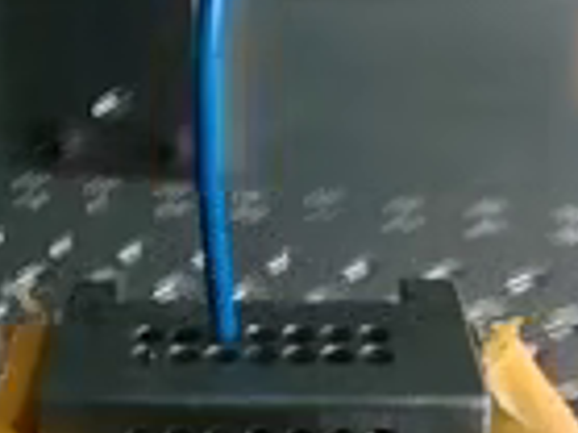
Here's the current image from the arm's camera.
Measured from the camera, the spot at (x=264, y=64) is 30.5 cm away.
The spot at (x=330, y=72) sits 30.2 cm from the camera.
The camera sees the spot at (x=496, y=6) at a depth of 28.9 cm.
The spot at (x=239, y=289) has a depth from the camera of 32.2 cm.
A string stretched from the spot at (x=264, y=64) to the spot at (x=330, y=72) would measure 1.7 cm.
